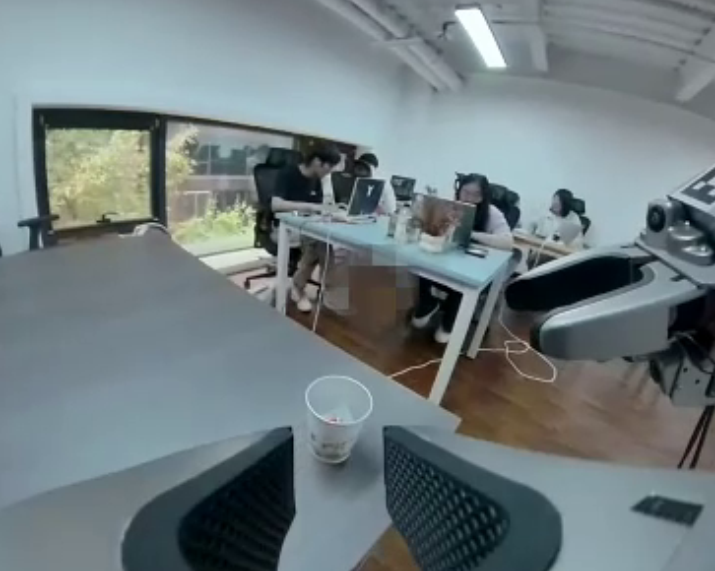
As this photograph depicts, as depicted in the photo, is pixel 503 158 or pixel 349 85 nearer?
pixel 349 85

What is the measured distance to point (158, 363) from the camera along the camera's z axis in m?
0.410

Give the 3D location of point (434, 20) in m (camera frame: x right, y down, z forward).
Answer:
(0.950, -3.125, 2.760)

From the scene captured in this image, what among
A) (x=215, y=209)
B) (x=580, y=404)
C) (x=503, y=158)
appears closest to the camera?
(x=580, y=404)

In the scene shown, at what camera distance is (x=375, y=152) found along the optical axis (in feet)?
12.992

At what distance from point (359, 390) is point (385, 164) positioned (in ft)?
14.472

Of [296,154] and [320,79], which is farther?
[320,79]

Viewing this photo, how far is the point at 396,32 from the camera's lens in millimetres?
2374

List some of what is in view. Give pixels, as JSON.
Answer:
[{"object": "cup", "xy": [339, 420]}]

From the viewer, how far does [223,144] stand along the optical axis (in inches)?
91.05

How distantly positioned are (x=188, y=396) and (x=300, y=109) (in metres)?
3.023

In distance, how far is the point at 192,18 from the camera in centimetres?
149.7

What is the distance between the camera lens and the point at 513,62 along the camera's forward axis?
3108mm

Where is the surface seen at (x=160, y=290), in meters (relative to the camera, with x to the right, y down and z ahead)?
(-0.466, 0.014, 0.621)

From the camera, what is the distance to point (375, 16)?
205.3 cm

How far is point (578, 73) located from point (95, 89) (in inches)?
191.44

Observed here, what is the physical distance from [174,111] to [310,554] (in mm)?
2499

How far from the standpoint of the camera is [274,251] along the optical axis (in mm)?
2155
